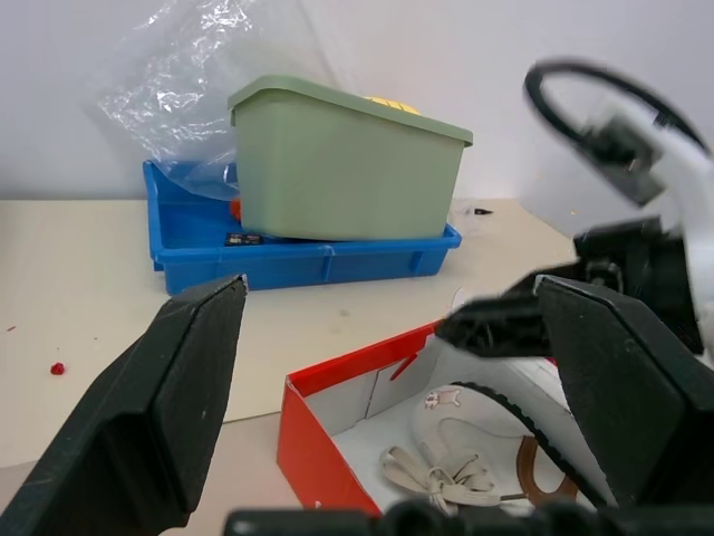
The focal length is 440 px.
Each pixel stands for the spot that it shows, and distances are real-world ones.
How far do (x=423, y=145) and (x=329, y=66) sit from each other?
20.4 centimetres

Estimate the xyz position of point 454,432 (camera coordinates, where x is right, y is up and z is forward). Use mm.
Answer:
(72, -120, 319)

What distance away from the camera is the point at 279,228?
1.450ft

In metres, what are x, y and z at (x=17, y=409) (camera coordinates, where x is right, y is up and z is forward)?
(-0.238, -0.099, 0.306)

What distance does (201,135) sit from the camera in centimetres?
54.1

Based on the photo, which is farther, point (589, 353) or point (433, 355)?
point (433, 355)

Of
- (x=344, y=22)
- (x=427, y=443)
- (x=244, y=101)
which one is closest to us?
(x=427, y=443)

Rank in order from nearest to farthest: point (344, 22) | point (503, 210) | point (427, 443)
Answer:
point (427, 443), point (344, 22), point (503, 210)

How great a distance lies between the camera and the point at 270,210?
0.439 metres

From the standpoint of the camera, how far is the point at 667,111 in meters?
0.169

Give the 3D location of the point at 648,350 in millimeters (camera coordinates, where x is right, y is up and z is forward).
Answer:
(45, -13, 66)

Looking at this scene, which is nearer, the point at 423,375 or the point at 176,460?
the point at 176,460

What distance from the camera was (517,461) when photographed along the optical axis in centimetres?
28.0

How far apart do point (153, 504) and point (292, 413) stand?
0.211 meters

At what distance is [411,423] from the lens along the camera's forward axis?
0.345 metres

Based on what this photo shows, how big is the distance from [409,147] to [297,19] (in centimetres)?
23.7

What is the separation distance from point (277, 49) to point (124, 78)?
0.615 feet

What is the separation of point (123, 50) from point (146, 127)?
8.8 centimetres

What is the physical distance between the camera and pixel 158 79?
0.517 meters

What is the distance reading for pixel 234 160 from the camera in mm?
540

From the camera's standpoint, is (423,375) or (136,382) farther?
(423,375)

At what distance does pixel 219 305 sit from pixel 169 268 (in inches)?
14.36

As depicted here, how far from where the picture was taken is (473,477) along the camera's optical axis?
286 millimetres
